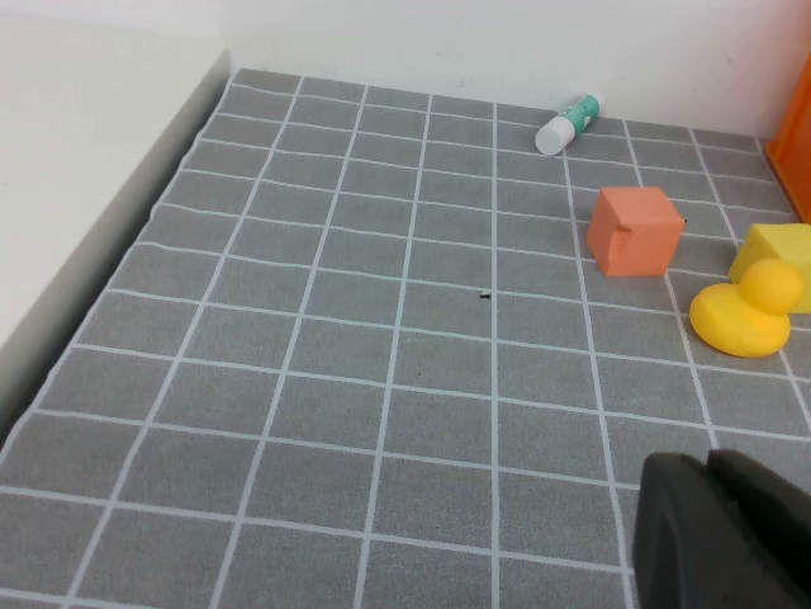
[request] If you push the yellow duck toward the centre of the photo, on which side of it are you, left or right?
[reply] right
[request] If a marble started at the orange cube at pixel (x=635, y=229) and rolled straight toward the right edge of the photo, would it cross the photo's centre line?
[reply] no
